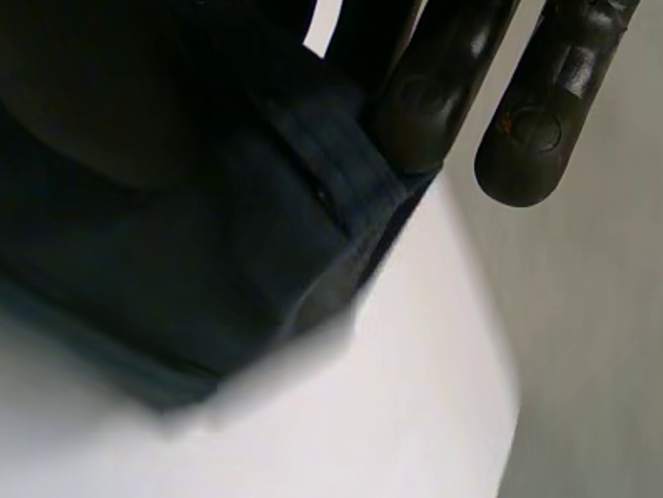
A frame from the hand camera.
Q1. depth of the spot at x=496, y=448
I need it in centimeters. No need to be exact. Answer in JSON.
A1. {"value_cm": 57}

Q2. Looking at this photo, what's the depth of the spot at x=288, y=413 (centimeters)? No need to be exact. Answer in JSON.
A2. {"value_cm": 33}

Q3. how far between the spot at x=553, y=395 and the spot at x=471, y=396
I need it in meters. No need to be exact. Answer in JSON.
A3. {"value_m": 0.18}

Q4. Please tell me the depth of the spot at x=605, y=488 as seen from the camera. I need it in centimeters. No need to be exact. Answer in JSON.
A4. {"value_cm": 70}

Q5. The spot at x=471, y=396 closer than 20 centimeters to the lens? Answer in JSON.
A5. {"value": false}

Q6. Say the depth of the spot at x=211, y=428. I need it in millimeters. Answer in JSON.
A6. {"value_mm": 283}

